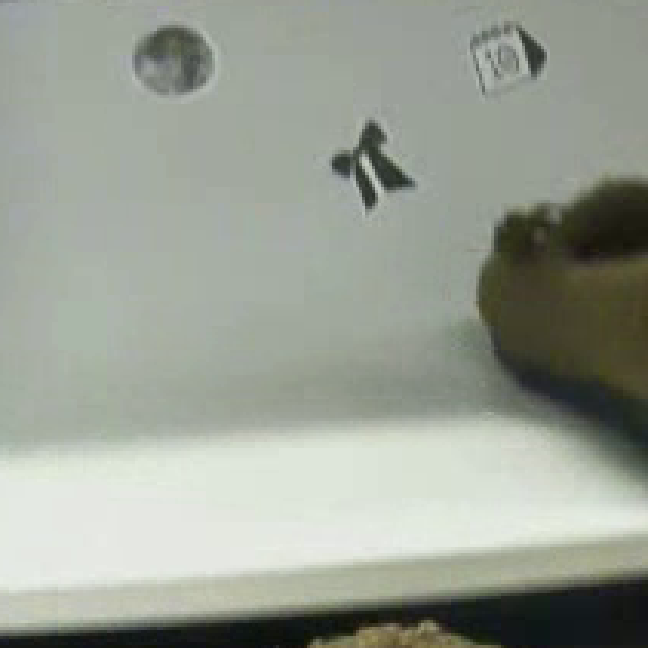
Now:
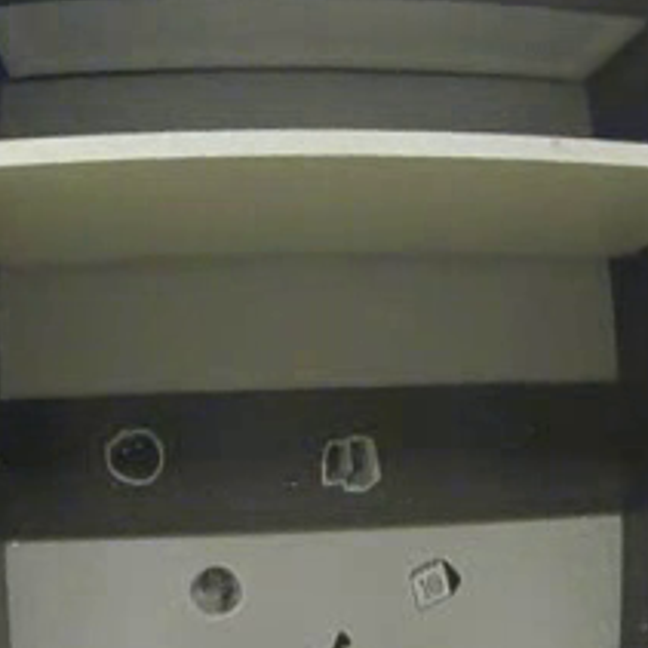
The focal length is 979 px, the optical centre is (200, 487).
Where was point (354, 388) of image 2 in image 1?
out of view
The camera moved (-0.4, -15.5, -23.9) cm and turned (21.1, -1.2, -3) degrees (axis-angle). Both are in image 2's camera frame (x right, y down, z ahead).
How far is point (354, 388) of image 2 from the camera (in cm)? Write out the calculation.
Match in image 1: out of view, so can't triangulate
Estimated depth ≈ 76.7 cm
